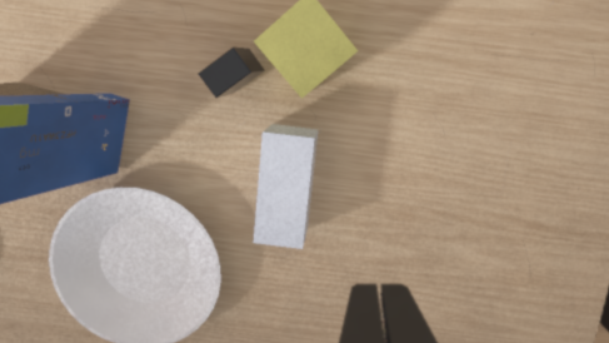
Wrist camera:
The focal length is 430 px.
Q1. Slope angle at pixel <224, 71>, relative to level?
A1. 0°

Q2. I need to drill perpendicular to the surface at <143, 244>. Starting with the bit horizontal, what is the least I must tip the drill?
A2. 90°

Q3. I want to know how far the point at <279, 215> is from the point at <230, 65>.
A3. 4.6 inches

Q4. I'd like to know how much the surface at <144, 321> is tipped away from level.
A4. 33°

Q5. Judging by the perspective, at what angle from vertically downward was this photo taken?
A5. 16°

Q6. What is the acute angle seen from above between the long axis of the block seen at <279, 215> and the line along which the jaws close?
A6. 83°

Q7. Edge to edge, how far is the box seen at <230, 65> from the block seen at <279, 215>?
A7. 1.5 inches

